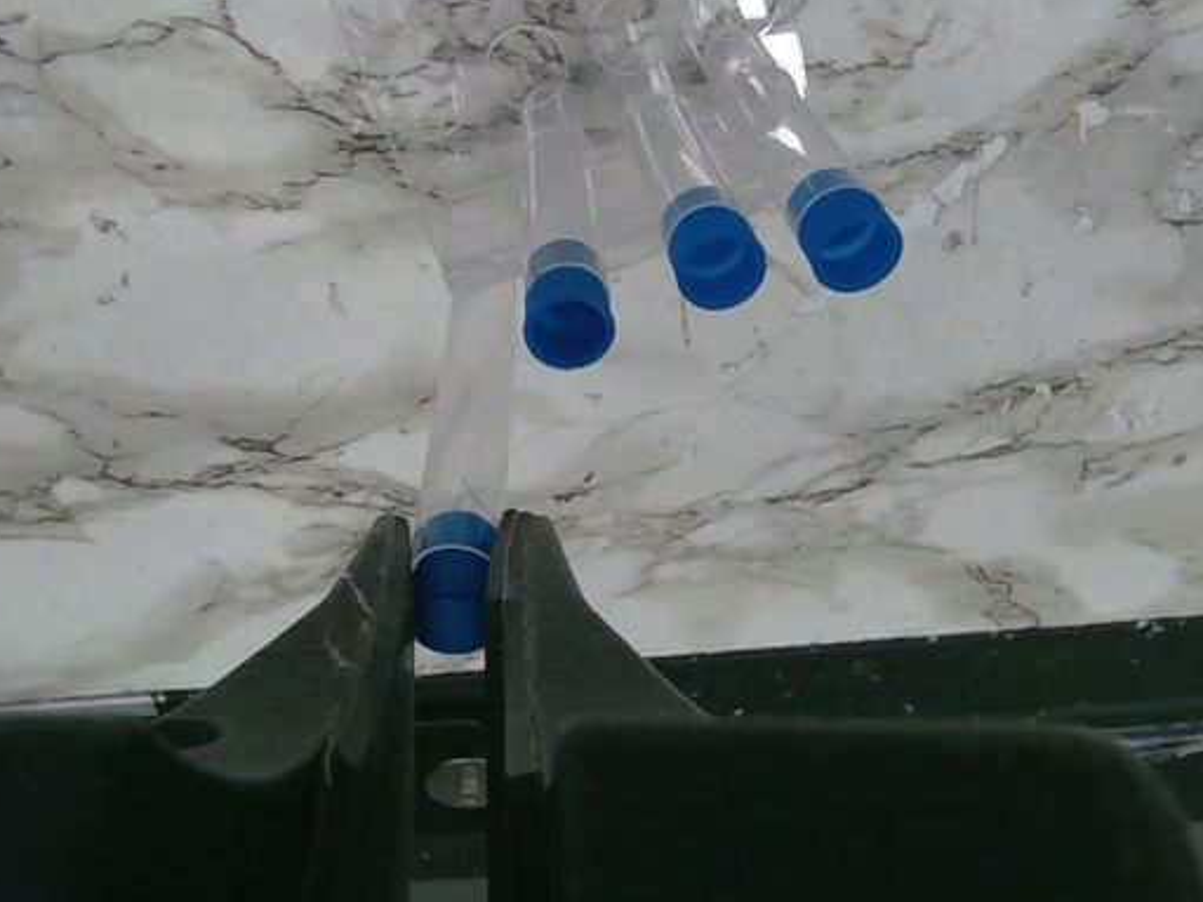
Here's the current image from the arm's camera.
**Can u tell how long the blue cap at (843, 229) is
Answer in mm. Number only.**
17

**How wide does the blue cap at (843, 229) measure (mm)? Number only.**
12

